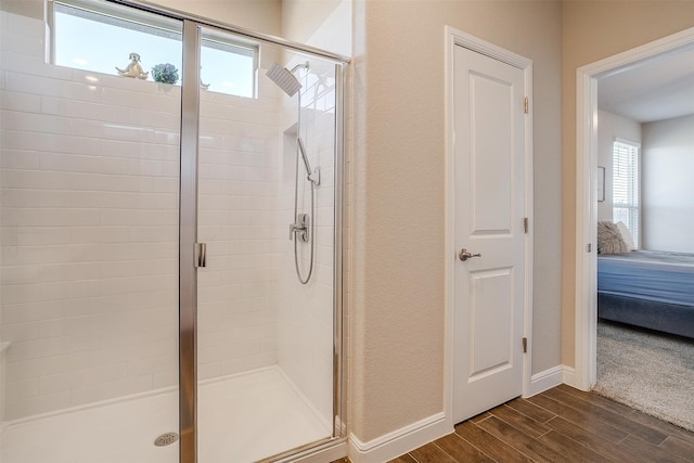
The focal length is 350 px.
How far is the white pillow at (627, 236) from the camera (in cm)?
481.6
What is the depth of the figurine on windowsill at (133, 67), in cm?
215.6
